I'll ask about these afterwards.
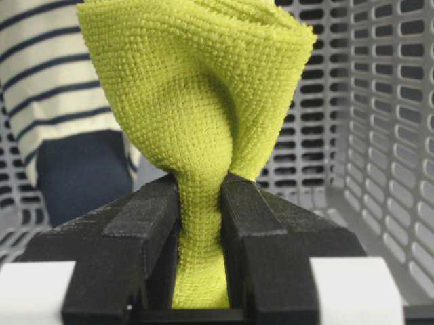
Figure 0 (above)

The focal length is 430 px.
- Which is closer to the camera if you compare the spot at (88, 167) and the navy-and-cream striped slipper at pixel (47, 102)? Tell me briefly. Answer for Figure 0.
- Should be the navy-and-cream striped slipper at pixel (47, 102).
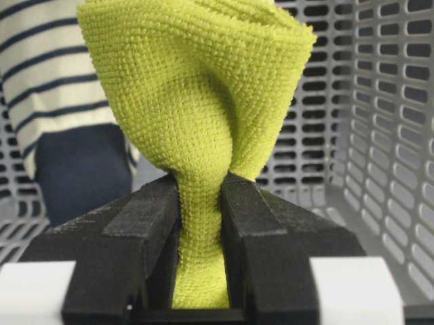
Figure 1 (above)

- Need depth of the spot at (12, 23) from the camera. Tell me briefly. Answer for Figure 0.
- 0.309 m, roughly.
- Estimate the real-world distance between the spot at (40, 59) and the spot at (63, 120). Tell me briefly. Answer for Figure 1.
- They're about 0.046 m apart.
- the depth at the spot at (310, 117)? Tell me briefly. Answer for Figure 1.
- Roughly 0.468 m from the viewpoint.
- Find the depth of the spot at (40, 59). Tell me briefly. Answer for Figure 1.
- The spot at (40, 59) sits about 0.309 m away.
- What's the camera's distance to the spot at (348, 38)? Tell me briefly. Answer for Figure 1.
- The camera is 0.432 m from the spot at (348, 38).
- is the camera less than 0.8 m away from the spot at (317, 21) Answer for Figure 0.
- yes
